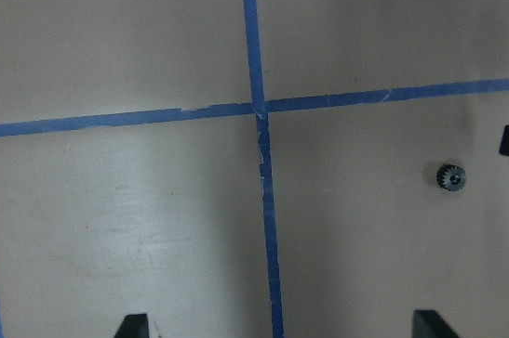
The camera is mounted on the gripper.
(1) Would moving the gripper 10 centimeters in its pointing direction leave it still before the small black bearing gear?
Solution: yes
(2) quick check: the small black bearing gear left or right of the tool tip
Solution: right
